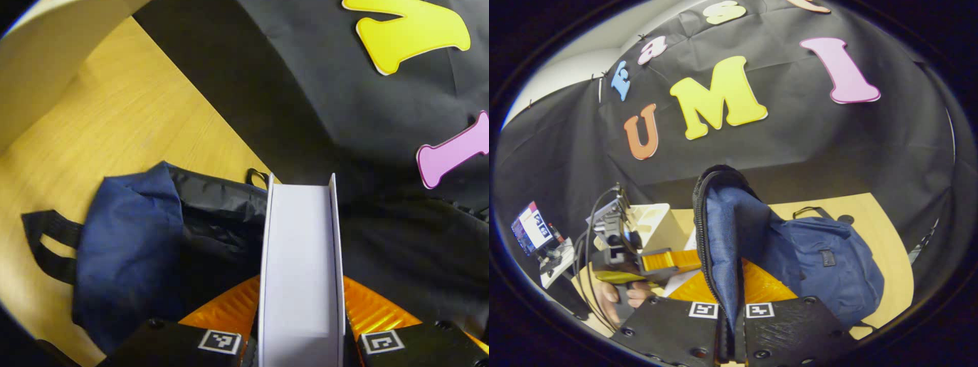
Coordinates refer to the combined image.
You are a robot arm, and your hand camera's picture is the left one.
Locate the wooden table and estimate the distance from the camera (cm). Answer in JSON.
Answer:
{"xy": [135, 114], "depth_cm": 28.4}

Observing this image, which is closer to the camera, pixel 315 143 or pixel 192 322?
pixel 192 322

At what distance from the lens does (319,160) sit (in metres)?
0.524

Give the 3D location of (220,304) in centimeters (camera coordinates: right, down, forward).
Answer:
(-1.7, 7.2, 10.4)

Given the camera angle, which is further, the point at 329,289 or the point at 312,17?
the point at 312,17

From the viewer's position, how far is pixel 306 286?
0.098 m

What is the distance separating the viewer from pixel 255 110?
0.459 meters

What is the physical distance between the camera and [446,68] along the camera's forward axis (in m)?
0.297

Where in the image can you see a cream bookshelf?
(85,0)

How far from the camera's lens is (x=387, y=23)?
0.272 metres

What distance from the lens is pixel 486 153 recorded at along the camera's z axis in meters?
0.396

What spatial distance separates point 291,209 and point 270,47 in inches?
14.97

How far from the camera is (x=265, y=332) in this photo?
0.086 meters

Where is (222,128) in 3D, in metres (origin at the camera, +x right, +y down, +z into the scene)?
(-0.050, -0.134, 0.475)

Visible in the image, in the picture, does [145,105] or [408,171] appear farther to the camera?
[408,171]

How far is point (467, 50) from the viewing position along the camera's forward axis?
0.237 meters

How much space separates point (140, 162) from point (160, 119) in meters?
0.101

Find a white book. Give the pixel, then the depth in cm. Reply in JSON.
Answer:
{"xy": [300, 292], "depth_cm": 9.7}

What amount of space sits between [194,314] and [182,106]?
1.248 ft

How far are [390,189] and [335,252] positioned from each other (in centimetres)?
56.8

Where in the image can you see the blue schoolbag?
(135, 256)
